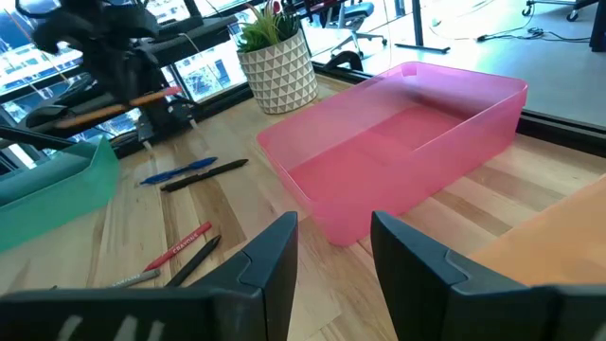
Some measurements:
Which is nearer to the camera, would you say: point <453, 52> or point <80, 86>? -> point <80, 86>
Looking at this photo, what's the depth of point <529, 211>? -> That's 27 cm.
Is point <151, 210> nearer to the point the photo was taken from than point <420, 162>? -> no
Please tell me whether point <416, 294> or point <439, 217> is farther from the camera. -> Probably point <439, 217>.
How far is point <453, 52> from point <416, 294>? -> ~353 cm
